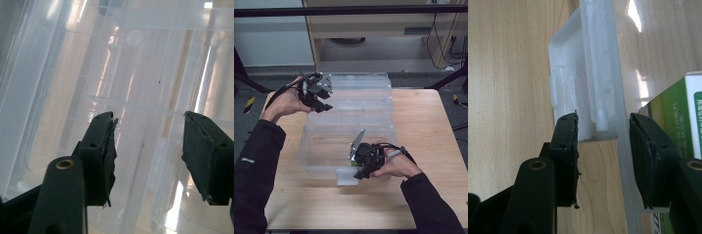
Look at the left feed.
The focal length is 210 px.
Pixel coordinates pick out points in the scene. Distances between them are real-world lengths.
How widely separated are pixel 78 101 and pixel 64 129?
5.6cm

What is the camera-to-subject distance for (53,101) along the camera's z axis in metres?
0.396

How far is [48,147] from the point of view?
0.382 metres

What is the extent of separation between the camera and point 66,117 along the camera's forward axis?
1.237ft

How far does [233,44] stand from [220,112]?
97 millimetres

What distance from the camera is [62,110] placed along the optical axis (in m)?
0.384

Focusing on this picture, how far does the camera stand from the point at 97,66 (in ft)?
1.204

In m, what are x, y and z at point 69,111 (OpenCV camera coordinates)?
(-0.082, -0.010, 0.377)

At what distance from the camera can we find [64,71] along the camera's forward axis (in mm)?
398

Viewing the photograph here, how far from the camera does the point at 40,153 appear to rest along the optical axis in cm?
38.7

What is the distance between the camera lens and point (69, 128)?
1.216 feet

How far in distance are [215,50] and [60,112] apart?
0.270 metres

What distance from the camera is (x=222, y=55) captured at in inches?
11.19

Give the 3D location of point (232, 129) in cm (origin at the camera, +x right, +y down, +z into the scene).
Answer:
(14.9, 1.6, 26.4)

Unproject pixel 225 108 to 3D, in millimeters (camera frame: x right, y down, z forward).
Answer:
(144, -11, 272)

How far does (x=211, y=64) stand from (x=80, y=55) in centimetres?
22.5

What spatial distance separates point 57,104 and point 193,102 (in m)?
0.238
